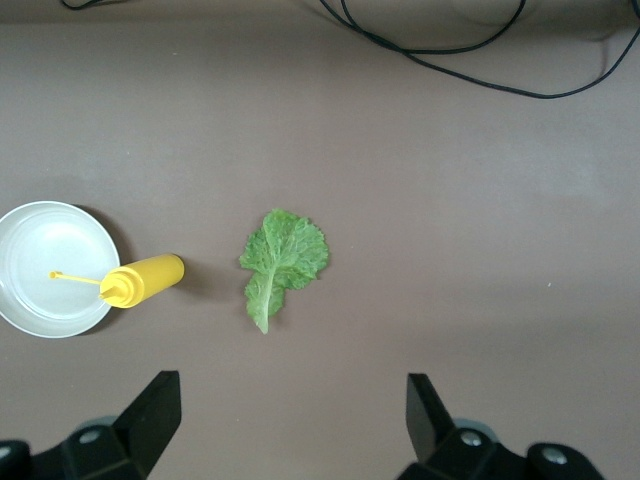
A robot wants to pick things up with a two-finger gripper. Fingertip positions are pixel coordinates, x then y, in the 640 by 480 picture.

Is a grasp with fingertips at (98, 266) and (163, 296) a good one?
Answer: Yes

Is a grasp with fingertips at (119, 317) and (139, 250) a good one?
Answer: Yes

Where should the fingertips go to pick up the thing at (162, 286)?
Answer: [[119, 257], [140, 312]]

